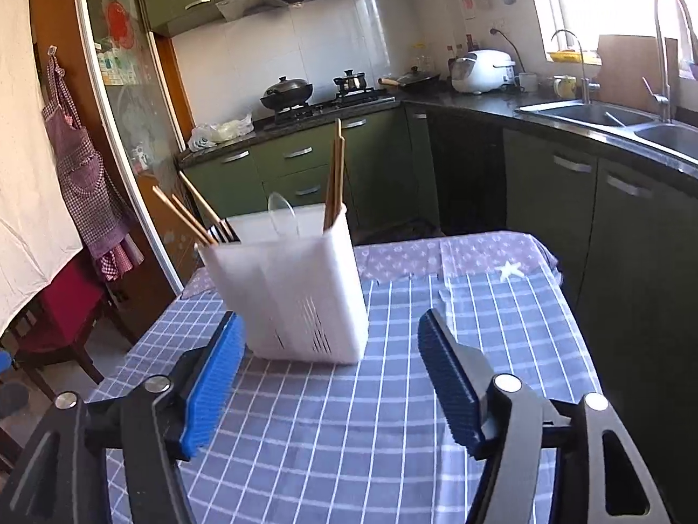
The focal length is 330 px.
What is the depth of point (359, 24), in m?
1.95
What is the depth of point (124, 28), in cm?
120.3
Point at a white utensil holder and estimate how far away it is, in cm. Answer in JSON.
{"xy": [300, 296], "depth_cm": 29.5}
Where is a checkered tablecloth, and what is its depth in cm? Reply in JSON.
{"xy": [330, 447], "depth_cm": 24.8}
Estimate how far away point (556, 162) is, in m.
0.68
